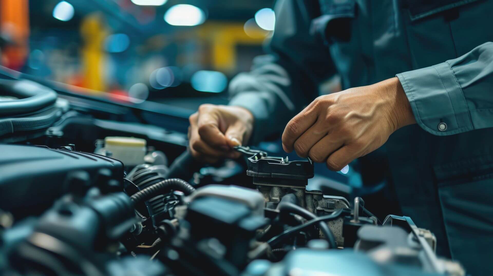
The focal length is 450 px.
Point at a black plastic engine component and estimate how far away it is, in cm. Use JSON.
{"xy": [277, 168], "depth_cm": 53.7}
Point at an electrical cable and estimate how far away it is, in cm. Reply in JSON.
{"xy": [305, 225], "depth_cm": 42.6}
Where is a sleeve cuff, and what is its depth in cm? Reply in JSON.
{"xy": [436, 99], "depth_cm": 57.1}
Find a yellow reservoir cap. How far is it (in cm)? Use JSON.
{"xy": [124, 141], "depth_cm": 68.2}
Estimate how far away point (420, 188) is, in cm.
70.9
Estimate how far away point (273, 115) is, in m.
0.933
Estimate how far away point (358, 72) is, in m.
0.821
